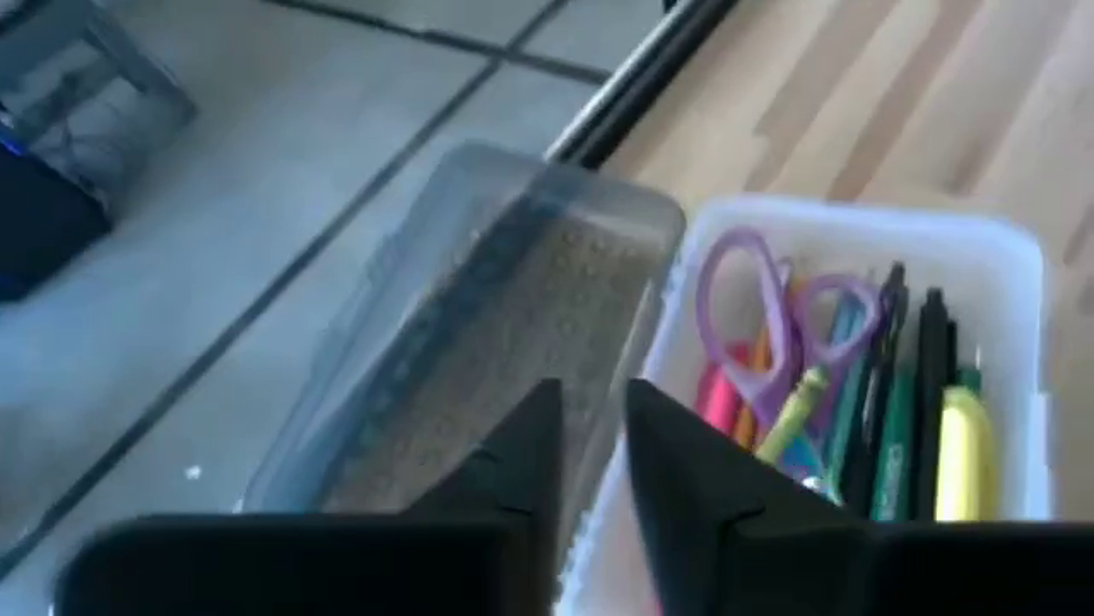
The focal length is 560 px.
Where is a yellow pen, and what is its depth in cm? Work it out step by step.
Pixel: (961, 449)
Opposite edges: (939, 452), (995, 452)
Size in the image = 995 - 939 = 56 px
True size: about 2.0 cm
Depth = focal length * true size / size in the image = 560 * 2.0 / 56 = 20.0 cm
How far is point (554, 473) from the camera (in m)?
0.072
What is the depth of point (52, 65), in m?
2.022
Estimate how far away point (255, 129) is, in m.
2.147
